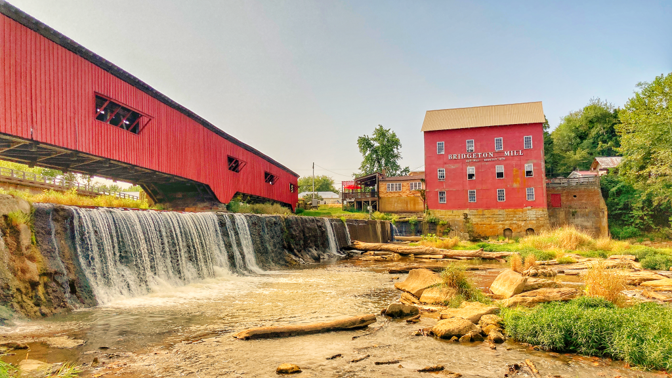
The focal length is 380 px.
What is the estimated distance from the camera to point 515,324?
19.9 feet

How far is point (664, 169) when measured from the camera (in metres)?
23.5

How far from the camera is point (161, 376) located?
4562mm

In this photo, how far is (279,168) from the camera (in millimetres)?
35375

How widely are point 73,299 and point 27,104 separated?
285 inches

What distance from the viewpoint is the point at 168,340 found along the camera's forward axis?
5992mm

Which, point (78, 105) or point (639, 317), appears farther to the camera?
point (78, 105)

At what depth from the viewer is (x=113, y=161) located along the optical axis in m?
15.7

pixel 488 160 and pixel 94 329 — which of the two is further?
pixel 488 160

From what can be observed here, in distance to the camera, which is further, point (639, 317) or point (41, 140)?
point (41, 140)

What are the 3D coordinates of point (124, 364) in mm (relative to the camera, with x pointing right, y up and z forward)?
(-2769, -2296, 4934)

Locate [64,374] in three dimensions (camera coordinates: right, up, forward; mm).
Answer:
(-2593, -1771, 3604)

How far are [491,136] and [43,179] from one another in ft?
120

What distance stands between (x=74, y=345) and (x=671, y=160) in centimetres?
2956

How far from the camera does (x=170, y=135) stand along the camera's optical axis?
19156 mm

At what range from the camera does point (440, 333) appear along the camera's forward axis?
611 cm

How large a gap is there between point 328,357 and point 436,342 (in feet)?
5.95

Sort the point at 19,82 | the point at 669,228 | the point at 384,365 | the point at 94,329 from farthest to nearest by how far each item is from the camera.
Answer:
1. the point at 669,228
2. the point at 19,82
3. the point at 94,329
4. the point at 384,365

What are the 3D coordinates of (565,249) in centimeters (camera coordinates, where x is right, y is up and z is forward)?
(1231, -326, 2025)

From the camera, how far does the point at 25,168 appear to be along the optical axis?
3984 centimetres

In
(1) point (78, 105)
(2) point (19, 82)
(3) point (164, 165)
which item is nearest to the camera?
(2) point (19, 82)

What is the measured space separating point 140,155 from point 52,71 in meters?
4.97

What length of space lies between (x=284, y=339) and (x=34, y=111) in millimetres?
11574
